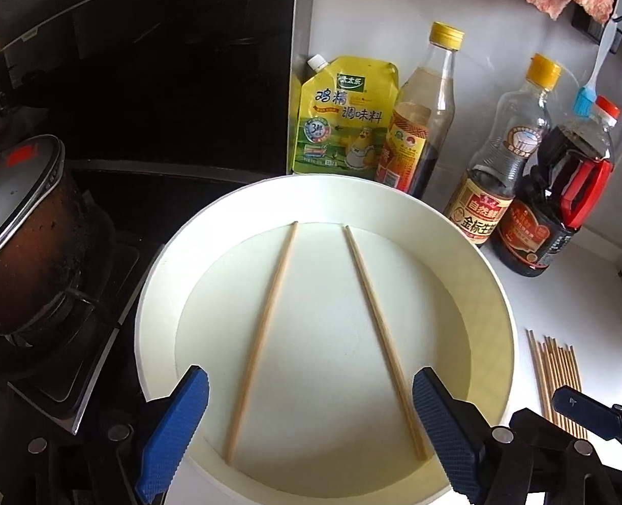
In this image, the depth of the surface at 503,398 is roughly 17.5 cm.
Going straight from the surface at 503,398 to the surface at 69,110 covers 68.5 cm.
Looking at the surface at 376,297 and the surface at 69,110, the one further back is the surface at 69,110.
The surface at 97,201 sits 38.7 cm from the camera.
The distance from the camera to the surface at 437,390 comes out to 8.8 cm.
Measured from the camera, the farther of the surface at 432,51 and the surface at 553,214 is the surface at 553,214.
